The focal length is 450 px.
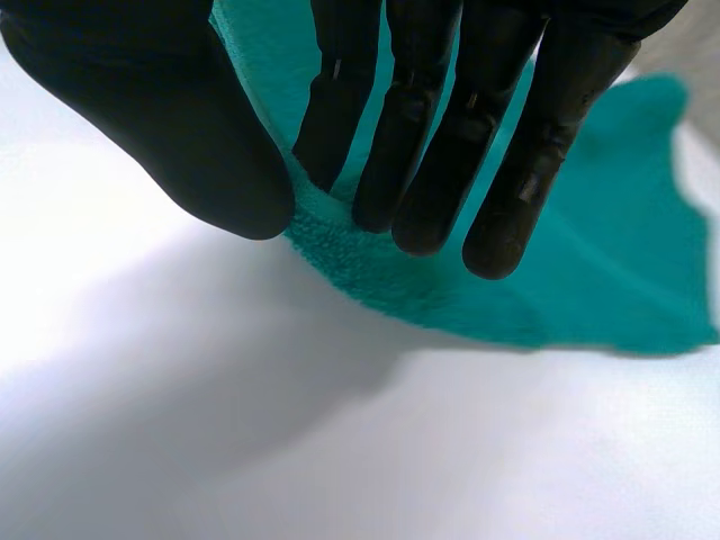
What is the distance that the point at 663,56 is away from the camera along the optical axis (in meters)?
0.58

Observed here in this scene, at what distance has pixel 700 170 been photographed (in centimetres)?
45.1
